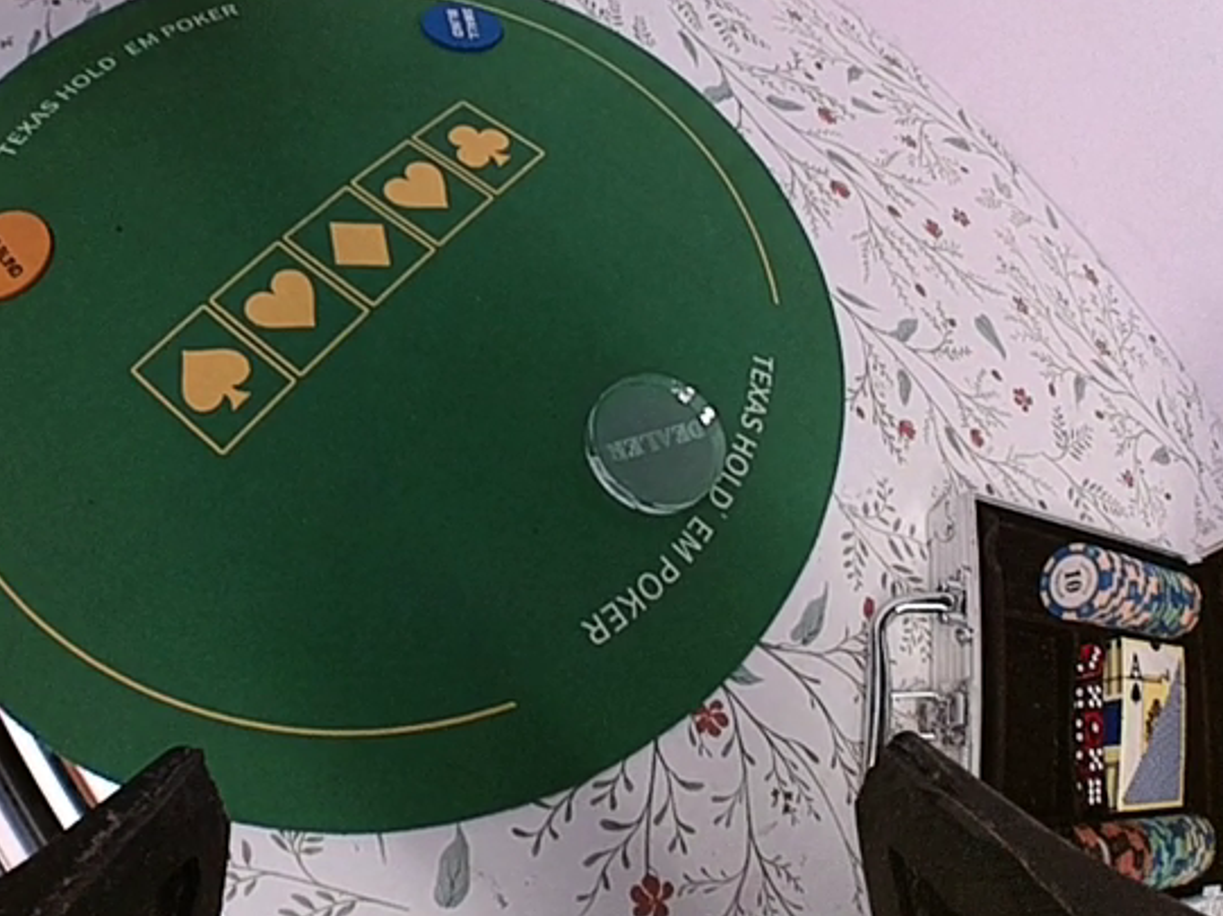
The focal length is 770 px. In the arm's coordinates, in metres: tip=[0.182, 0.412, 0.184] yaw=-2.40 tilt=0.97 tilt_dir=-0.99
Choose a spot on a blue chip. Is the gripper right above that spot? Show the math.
Blue chip: at (455, 26)
Going straight down, the gripper lands at: (431, 793)
Gap right in the picture ≈ -0.005 m (measured in the arm's xy plane; from this camera angle, the point appears right of the landing spot)
Gap up in the picture ≈ 0.398 m
Picture right, in the arm's axes = (cos(yaw), sin(yaw)) = (cos(-2.40), sin(-2.40)) = (-0.737, -0.675)
Picture up, in the arm's axes = (-sin(yaw), cos(yaw)) = (0.675, -0.737)
Move = gap right × picture right + gap up × picture up = -0.005 × (-0.737, -0.675) + 0.398 × (0.675, -0.737) = (0.272, -0.290) m
Goal = tip + move = (0.182, 0.412) + (0.272, -0.290) = (0.454, 0.122) m
Length of the move = √(0.272² + (-0.290)²) = 0.398 m
Lined up (within 0.02 m)? 0.398 ≥ 0.02, so no
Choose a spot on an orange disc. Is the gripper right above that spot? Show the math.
Orange disc: at (3, 256)
Going straight down, the gripper lands at: (431, 793)
Gap right in the picture ≈ -0.205 m
Gap up in the picture ≈ 0.200 m
Picture right, in the arm's axes = (cos(yaw), sin(yaw)) = (cos(-2.40), sin(-2.40)) = (-0.737, -0.675)
Picture up, in the arm's axes = (-sin(yaw), cos(yaw)) = (0.675, -0.737)
Move = gap right × picture right + gap up × picture up = -0.205 × (-0.737, -0.675) + 0.200 × (0.675, -0.737) = (0.286, -0.009) m
Goal = tip + move = (0.182, 0.412) + (0.286, -0.009) = (0.468, 0.403) m
Length of the move = √(0.286² + (-0.009)²) = 0.286 m
Lined up (within 0.02 m)? 0.286 ≥ 0.02, so no
